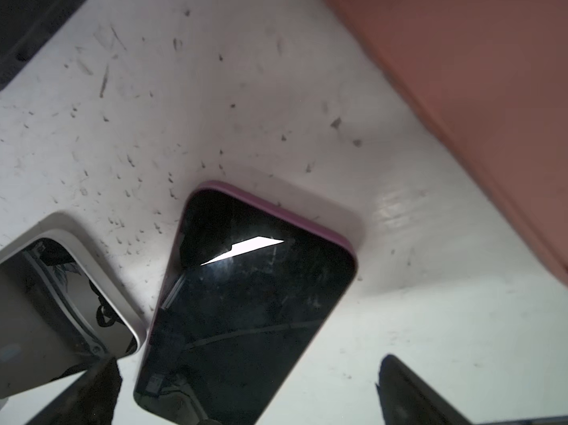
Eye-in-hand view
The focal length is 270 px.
**Question:** Should the gripper move to the right or to the left in order to pull away from the pink case near (488, 105)?
**Answer:** left

**Question:** In the photo, is the pink-rimmed phone near (253, 296) further right or further left than the pink case near (488, 105)?
**Answer:** left

